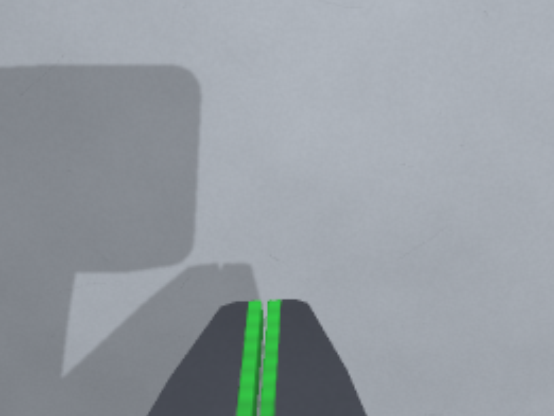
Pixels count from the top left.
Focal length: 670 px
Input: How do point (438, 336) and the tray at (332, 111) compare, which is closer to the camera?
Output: tray at (332, 111)
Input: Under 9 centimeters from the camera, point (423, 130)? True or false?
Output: False
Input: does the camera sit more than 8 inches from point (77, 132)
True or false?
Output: False
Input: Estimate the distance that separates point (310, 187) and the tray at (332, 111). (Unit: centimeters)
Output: 1.6
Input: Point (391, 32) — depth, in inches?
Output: 4.4
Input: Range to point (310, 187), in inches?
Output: 5.0
